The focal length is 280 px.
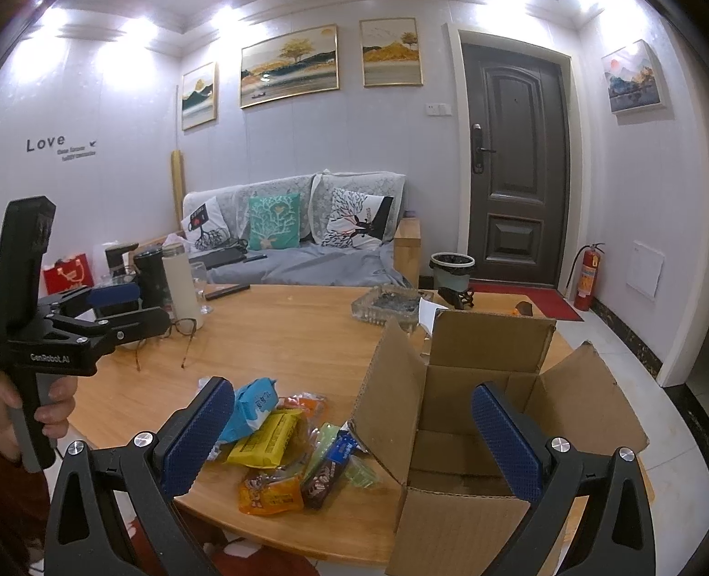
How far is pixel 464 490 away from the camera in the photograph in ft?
0.72

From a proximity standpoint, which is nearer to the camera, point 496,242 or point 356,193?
point 356,193

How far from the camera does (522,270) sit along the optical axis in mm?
1976

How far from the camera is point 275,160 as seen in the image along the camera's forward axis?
183.6cm

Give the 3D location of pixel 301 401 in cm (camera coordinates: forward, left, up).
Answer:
(35.1, 7.1, -15.2)

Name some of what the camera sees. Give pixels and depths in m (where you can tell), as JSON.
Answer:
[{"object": "open box", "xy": [479, 447]}, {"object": "cardboard box", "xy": [465, 428], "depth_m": 0.284}]

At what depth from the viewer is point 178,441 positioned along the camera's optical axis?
0.207ft

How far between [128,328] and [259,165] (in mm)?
2054

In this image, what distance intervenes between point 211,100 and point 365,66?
1.27 meters

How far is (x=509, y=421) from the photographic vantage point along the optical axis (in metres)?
0.08

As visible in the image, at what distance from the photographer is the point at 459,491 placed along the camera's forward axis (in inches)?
8.59

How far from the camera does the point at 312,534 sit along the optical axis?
0.18 metres

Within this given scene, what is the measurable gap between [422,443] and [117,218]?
90.29 inches

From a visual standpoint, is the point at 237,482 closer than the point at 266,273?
Yes

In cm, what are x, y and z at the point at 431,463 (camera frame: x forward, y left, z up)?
(25.7, -8.6, -19.1)

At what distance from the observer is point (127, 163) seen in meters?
1.46

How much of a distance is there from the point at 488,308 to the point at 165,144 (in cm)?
258.6

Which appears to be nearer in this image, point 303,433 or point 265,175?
point 303,433
